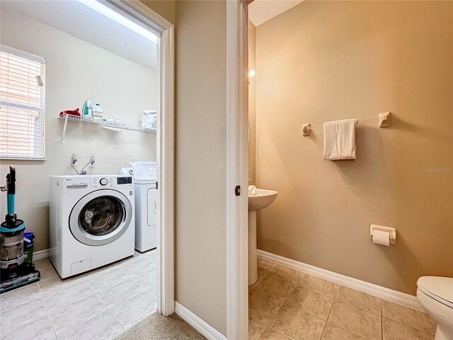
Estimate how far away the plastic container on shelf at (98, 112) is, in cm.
232.4
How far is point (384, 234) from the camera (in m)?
1.464
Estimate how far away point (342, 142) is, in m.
1.590
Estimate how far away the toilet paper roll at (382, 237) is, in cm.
142.2
